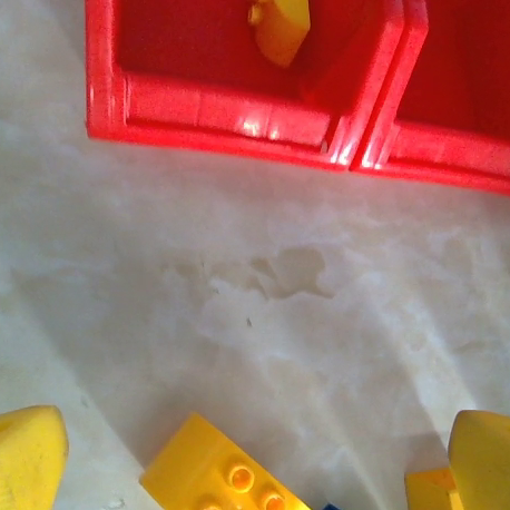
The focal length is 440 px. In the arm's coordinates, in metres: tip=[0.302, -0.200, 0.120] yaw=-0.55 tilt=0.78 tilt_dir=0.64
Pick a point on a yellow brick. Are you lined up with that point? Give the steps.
Yellow brick: pixel (228, 496)
Spot straight below the gripper: (172, 408)
Offset right in the picture: about 0.016 m
Offset up in the picture: about -0.029 m
Picture right, in the arm's axes = (cos(yaw), sin(yaw)) = (cos(-0.55), sin(-0.55)) = (0.853, -0.523)
Picture up, in the arm's axes = (-sin(yaw), cos(yaw)) = (0.523, 0.853)
Move = offset right * picture right + offset up * picture up = 0.016 * (0.853, -0.523) + (-0.029) * (0.523, 0.853) = (-0.002, -0.033) m
Target = tip + move = (0.302, -0.200) + (-0.002, -0.033) = (0.300, -0.233) m
Length of the move = sqrt((-0.002)^2 + (-0.033)^2) = 0.033 m
Lined up (within 0.02 m)? 0.033 >= 0.02, so no
